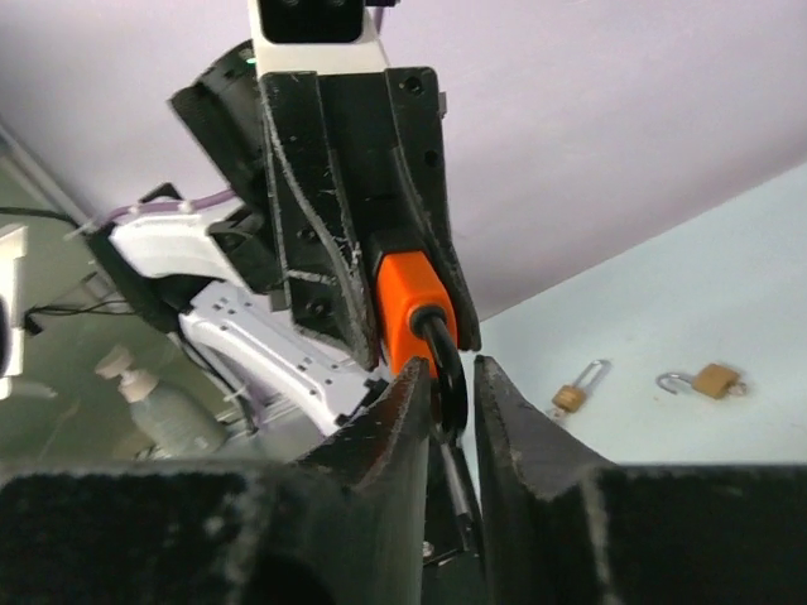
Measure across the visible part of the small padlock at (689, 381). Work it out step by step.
Actual span ≈ 8.4 cm
Opposite edges: (656, 381), (740, 381)
Span in the image = 740 - 656 = 84 px
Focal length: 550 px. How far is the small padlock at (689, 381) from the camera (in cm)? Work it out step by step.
Depth = focal length · actual span / span in the image = 550 · 8.4 / 84 = 55.0 cm
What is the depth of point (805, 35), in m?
0.755
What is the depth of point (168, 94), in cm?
64.6
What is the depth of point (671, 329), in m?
0.649
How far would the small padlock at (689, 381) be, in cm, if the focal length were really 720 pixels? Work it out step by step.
Depth = focal length · actual span / span in the image = 720 · 8.4 / 84 = 72.0 cm
